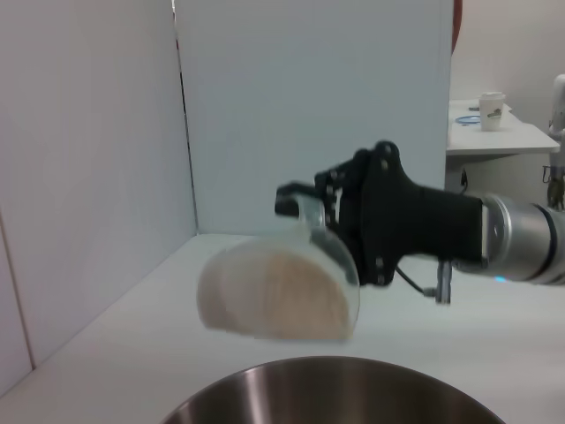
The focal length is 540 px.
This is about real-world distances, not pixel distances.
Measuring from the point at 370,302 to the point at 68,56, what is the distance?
0.441m

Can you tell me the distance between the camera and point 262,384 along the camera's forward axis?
0.363m

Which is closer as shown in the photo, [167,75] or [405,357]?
[405,357]

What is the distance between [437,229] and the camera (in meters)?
0.377

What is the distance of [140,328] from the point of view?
62.2cm

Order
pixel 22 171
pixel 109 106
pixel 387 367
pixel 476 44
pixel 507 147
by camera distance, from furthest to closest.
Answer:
pixel 476 44 > pixel 507 147 > pixel 109 106 > pixel 22 171 > pixel 387 367

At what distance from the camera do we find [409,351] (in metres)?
0.546

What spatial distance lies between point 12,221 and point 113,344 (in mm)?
171

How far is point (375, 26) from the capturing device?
28.88 inches

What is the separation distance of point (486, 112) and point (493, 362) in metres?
1.437

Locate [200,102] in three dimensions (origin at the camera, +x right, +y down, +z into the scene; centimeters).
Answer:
(-11.8, -17.6, 84.1)

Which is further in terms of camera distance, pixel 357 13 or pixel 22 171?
pixel 357 13

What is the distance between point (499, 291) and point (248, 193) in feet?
1.318

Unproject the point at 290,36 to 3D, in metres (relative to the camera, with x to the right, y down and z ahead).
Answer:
(0.020, -0.253, 0.769)

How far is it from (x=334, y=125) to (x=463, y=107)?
1.691 meters

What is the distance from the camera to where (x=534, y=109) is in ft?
8.029

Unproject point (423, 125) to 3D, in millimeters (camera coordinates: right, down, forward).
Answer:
(207, -125, 762)

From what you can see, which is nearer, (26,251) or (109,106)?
(26,251)

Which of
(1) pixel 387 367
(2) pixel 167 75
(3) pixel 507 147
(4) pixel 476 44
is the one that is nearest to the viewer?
(1) pixel 387 367

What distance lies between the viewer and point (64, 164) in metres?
0.588

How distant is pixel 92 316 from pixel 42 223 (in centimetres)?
14.2

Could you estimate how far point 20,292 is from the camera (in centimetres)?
53.2

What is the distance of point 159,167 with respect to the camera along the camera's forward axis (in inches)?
30.85
